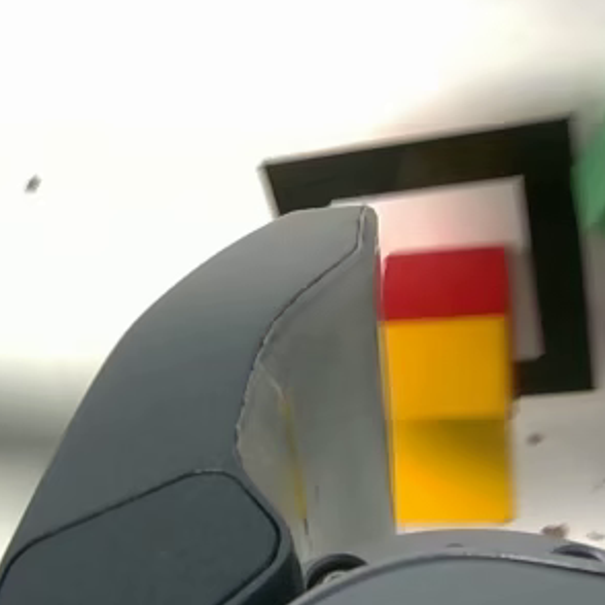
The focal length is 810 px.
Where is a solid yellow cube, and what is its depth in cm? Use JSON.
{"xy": [447, 365], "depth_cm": 22.4}
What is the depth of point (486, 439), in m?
0.220
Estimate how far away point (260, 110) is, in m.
0.245
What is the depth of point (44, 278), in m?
0.293
